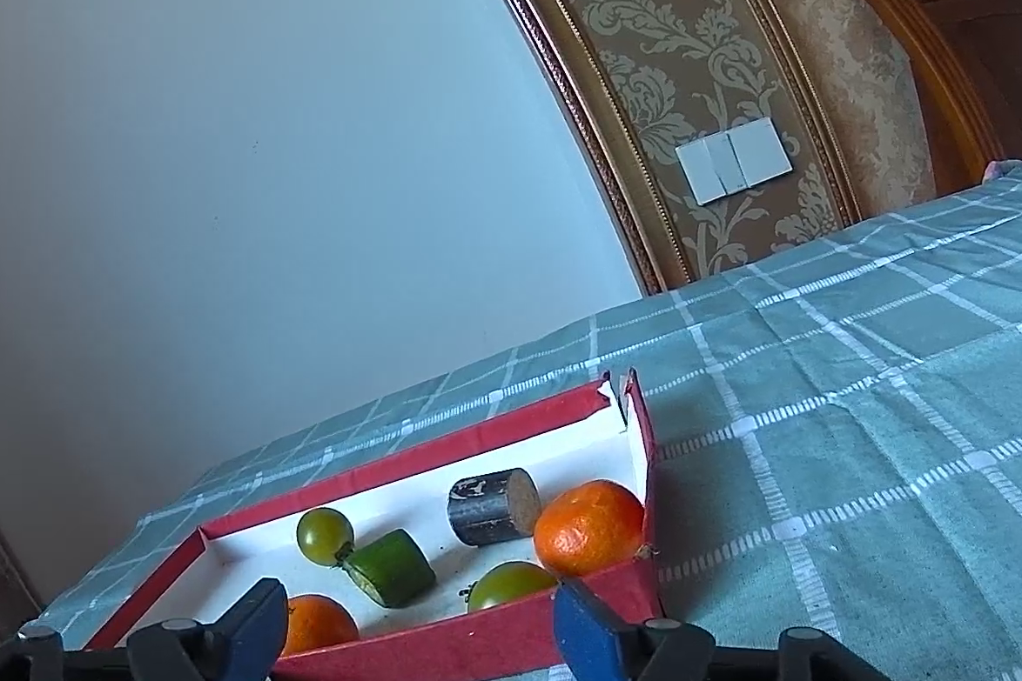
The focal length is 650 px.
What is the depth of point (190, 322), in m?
0.976
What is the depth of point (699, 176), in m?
0.807
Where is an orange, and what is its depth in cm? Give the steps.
Pixel: (590, 527)
Edges: (535, 548), (645, 508)
Span in pixels = sqrt((645 - 535)^2 + (548 - 508)^2) = 117 px
True span: about 4.5 cm
Distance from the camera = focal length * true span / span in pixels = 650 * 4.5 / 117 = 25.0 cm
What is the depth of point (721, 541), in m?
0.235
